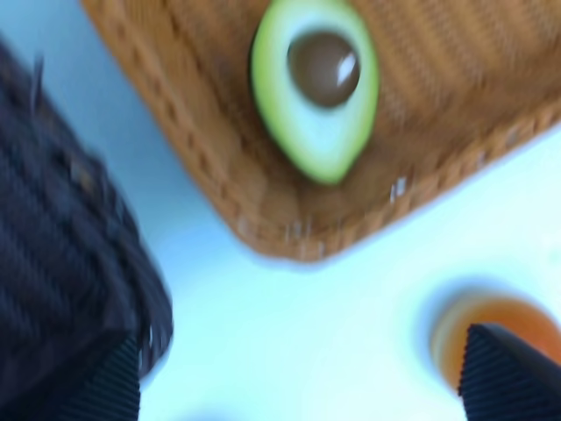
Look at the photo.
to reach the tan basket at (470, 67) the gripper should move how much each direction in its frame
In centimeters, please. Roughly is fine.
9 to the right; 4 up; 18 forward
